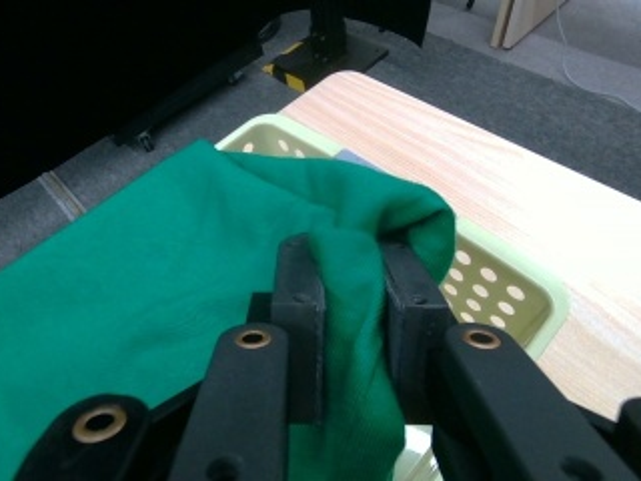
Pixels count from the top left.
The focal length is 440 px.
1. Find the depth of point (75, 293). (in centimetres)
Roughly 13.9 centimetres from the viewpoint.
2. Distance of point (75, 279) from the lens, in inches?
Somewhere near 5.7 inches.
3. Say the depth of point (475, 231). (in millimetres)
222 millimetres.
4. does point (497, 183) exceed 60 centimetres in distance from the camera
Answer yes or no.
No.
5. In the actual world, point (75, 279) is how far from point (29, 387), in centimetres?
Roughly 4.0 centimetres.
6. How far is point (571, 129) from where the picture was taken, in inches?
Depth: 51.8 inches.
